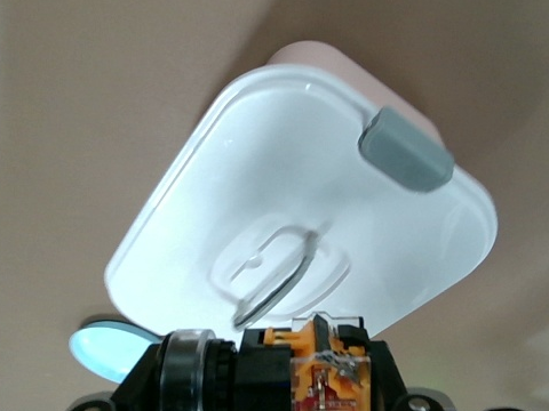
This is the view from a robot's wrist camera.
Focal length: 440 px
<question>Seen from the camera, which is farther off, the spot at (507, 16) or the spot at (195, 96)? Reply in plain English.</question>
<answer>Of the two, the spot at (507, 16) and the spot at (195, 96), the farther is the spot at (195, 96).</answer>
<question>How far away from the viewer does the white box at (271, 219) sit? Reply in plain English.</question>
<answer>The white box at (271, 219) has a depth from the camera of 33.8cm.</answer>
